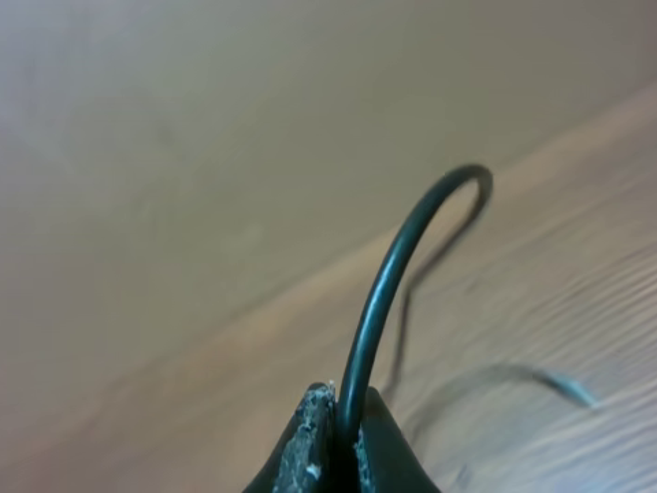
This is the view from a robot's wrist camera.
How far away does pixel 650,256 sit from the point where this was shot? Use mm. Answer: 414 millimeters.
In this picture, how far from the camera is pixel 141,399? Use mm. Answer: 711 millimeters.
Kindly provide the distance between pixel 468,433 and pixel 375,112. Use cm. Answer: 39.9 centimeters.
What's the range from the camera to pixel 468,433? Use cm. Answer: 39.2 centimeters.
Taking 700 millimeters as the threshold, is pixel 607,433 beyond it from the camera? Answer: No.
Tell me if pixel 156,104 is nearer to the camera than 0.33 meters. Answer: No.
